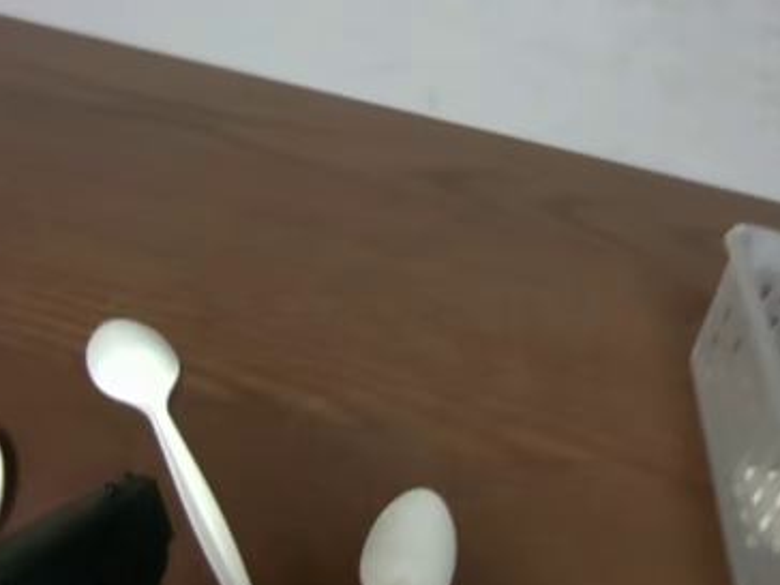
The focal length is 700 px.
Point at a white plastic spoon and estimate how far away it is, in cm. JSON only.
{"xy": [410, 543], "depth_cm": 28.9}
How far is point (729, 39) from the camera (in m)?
0.550
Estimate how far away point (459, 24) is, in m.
0.565
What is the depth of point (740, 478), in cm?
32.9
